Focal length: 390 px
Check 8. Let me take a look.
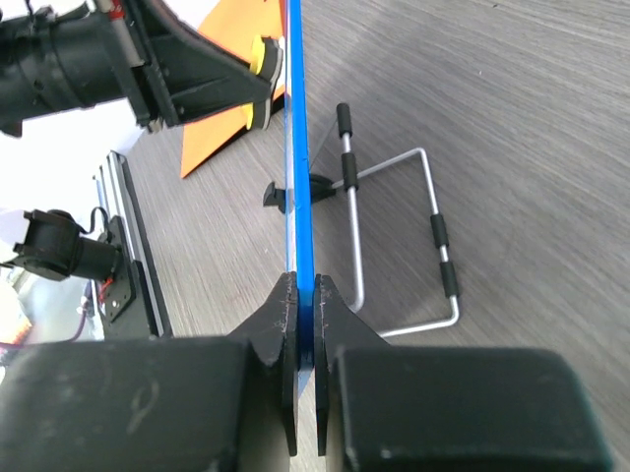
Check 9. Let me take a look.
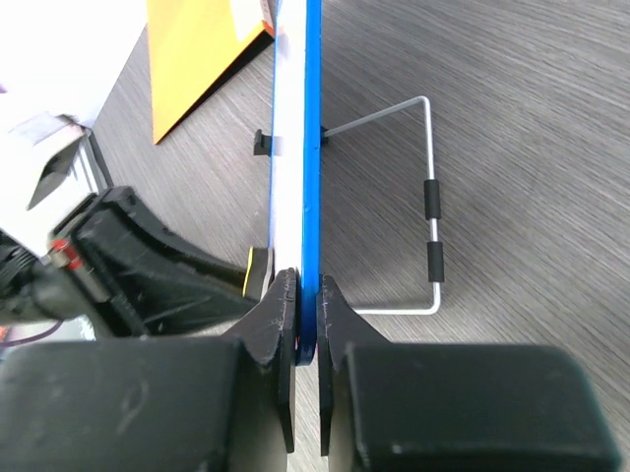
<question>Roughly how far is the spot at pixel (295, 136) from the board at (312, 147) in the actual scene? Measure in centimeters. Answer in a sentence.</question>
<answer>The real-world distance between the spot at pixel (295, 136) and the board at (312, 147) is approximately 3.0 cm.</answer>
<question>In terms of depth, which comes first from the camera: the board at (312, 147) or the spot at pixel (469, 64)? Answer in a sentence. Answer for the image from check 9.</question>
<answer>Between the board at (312, 147) and the spot at pixel (469, 64), the one more in the foreground is the board at (312, 147).</answer>
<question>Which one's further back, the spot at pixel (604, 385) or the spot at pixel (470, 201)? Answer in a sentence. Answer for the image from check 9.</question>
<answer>Looking at the spot at pixel (604, 385) and the spot at pixel (470, 201), the one further back is the spot at pixel (470, 201).</answer>
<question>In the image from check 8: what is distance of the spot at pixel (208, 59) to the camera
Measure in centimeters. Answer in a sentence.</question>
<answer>The z-distance from the camera to the spot at pixel (208, 59) is 28.3 cm.</answer>
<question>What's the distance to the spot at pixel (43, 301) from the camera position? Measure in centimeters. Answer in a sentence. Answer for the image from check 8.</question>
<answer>The distance from the camera to the spot at pixel (43, 301) is 80.2 cm.</answer>
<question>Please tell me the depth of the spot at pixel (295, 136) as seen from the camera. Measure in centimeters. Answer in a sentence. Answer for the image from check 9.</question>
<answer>The distance between the camera and the spot at pixel (295, 136) comes out to 15.7 cm.</answer>
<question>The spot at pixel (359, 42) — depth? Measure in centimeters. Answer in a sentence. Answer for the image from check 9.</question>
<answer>The camera is separated from the spot at pixel (359, 42) by 33.9 cm.</answer>
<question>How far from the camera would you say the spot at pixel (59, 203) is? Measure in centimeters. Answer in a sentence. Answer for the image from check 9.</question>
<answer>Looking through the camera, the spot at pixel (59, 203) is about 22.5 cm away.</answer>
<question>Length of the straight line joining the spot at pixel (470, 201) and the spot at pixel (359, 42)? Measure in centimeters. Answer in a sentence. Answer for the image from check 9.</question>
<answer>The estimated distance from the spot at pixel (359, 42) to the spot at pixel (470, 201) is 18.1 cm.</answer>
